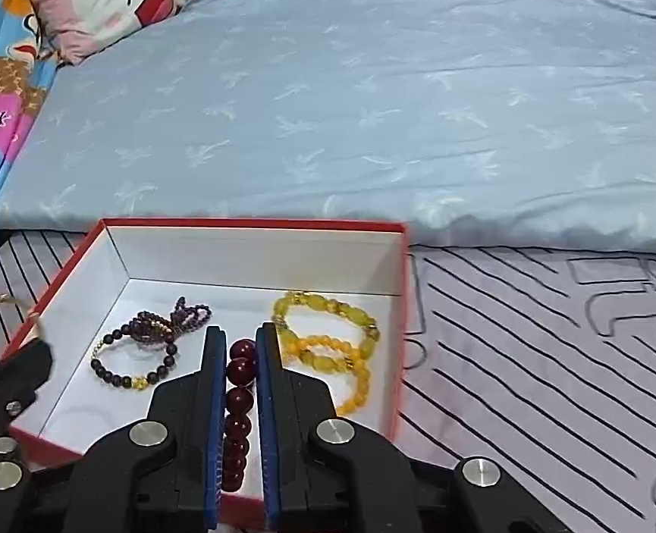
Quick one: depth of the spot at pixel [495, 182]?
It's about 37cm away.
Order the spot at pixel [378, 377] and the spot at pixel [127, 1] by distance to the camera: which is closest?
Pretty sure it's the spot at pixel [378, 377].
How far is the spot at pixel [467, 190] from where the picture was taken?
Maybe 36cm.
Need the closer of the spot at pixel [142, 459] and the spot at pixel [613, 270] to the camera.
The nearer one is the spot at pixel [142, 459].
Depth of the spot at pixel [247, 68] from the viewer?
Estimated at 59cm.
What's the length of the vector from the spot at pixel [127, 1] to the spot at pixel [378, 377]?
Looks like 89cm.
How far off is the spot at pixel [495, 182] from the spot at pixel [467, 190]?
Roughly 3cm.
